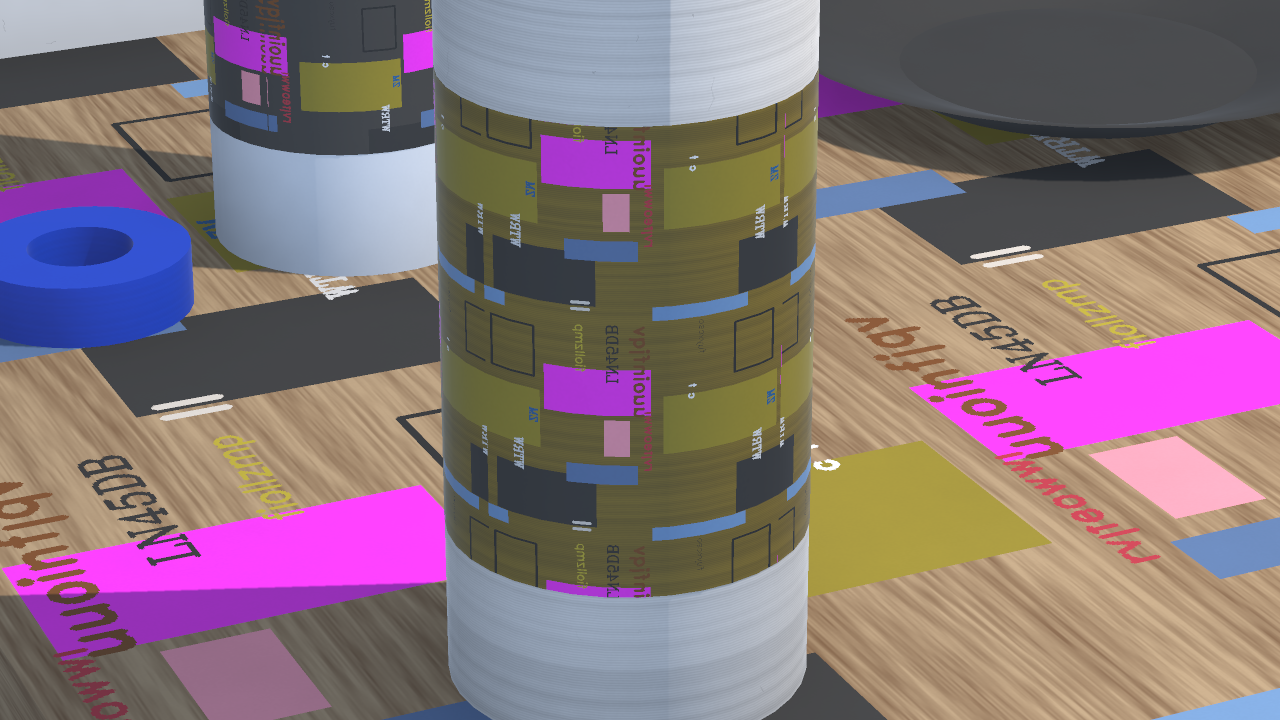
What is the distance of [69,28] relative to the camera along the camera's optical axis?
4.255ft

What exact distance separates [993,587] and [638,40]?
0.21 meters

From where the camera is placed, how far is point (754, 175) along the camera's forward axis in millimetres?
788

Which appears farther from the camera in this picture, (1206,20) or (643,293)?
(1206,20)

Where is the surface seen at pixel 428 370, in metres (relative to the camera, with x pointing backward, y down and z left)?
(-1.035, 0.003, 0.062)

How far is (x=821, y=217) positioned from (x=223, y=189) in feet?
0.63

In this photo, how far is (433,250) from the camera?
3.633ft

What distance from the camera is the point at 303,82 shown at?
107.6 centimetres

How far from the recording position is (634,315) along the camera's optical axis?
2.592 feet

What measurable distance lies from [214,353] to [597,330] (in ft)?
0.92

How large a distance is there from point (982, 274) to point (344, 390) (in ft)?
0.69

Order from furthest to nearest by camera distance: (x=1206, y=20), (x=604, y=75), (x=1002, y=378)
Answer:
(x=1206, y=20) > (x=1002, y=378) > (x=604, y=75)

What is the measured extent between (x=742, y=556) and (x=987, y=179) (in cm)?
37.9

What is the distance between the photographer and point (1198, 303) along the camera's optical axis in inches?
42.53

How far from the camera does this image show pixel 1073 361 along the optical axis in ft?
3.41

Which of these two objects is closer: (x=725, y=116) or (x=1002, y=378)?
(x=725, y=116)

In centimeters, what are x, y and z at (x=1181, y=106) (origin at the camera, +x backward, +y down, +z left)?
(-123.0, -8.8, -18.7)

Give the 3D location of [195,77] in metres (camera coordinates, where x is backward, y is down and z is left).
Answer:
(-1.271, -0.101, 0.159)

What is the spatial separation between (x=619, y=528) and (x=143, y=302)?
286 millimetres

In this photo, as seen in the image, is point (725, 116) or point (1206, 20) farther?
point (1206, 20)

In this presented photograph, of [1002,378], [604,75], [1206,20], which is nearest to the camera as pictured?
[604,75]

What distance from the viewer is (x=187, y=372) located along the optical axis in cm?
103.4

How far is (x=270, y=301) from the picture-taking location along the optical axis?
3.551 ft
